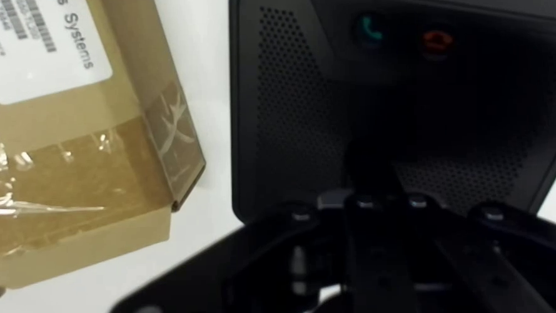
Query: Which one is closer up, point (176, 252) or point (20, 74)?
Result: point (20, 74)
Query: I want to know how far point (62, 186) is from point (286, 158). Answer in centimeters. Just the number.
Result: 12
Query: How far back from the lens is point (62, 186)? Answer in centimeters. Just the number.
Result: 23
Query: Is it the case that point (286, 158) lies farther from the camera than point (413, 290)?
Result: yes
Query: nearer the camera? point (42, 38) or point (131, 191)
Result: point (42, 38)
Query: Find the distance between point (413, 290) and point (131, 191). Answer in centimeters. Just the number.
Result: 18
